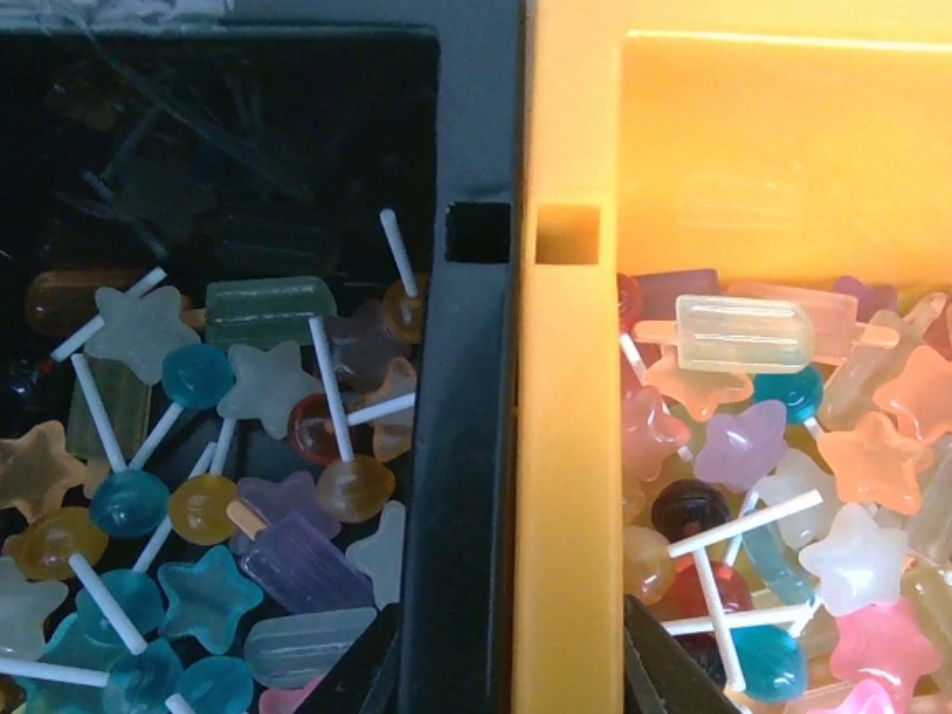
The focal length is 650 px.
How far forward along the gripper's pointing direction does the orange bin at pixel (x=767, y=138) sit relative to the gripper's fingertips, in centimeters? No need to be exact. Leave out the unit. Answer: 3
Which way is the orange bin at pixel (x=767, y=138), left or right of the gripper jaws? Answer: right
